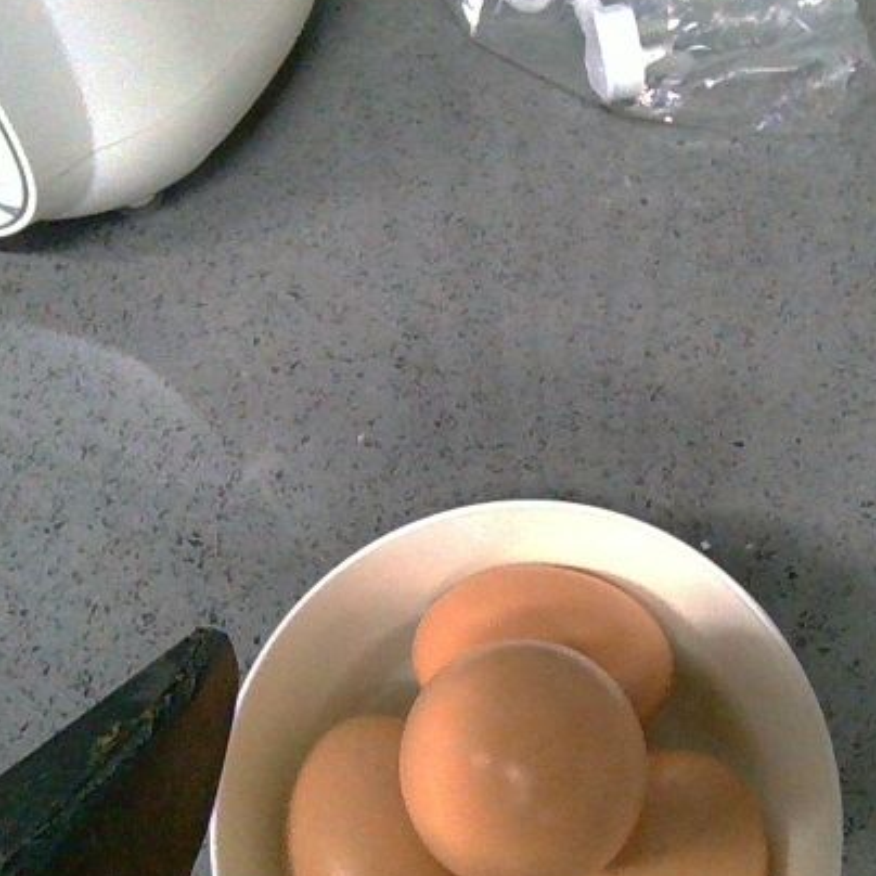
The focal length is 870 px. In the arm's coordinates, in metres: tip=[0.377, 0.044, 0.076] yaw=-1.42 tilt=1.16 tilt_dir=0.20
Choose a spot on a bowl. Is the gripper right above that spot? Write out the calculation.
Bowl: at (337, 660)
Spot straight below the gripper: (582, 758)
Error right in the picture ≈ -0.052 m
Error up in the picture ≈ 0.035 m
Picture right, in the arm's axes = (cos(yaw), sin(yaw)) = (cos(-1.42), sin(-1.42)) = (0.150, -0.989)
Picture up, in the arm's axes = (-sin(yaw), cos(yaw)) = (0.989, 0.150)
Move = error right × picture right + error up × picture up = -0.052 × (0.150, -0.989) + 0.035 × (0.989, 0.150) = (0.027, 0.057) m
Target = tip + move = (0.377, 0.044) + (0.027, 0.057) = (0.404, 0.101) m
Length of the move = √(0.027² + 0.057²) = 0.063 m
Lined up (within 0.02 m)? 0.063 ≥ 0.02, so no
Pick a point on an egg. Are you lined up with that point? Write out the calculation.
Egg: at (525, 757)
Spot straight below the gripper: (582, 758)
Error right in the picture ≈ -0.008 m
Error up in the picture ≈ 0.000 m
Picture right, in the arm's axes = (cos(yaw), sin(yaw)) = (cos(-1.42), sin(-1.42)) = (0.150, -0.989)
Picture up, in the arm's axes = (-sin(yaw), cos(yaw)) = (0.989, 0.150)
Move = error right × picture right + error up × picture up = -0.008 × (0.150, -0.989) + 0.000 × (0.989, 0.150) = (-0.001, 0.008) m
Target = tip + move = (0.377, 0.044) + (-0.001, 0.008) = (0.376, 0.052) m
Length of the move = √((-0.001)² + 0.008²) = 0.008 m
Lined up (within 0.02 m)? 0.008 < 0.02, so yes
